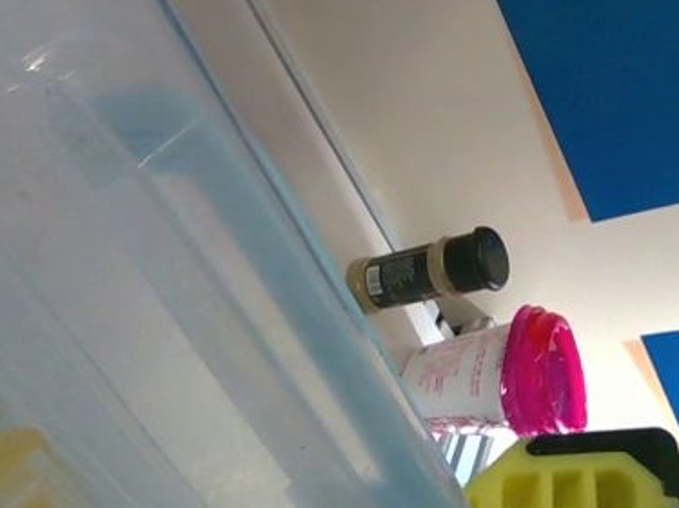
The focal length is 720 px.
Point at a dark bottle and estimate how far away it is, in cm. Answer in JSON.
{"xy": [427, 269], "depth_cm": 45.6}
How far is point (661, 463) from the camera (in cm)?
18.5
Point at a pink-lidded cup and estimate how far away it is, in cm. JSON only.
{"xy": [487, 378], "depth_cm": 46.4}
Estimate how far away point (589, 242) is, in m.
0.594
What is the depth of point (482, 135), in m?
0.569
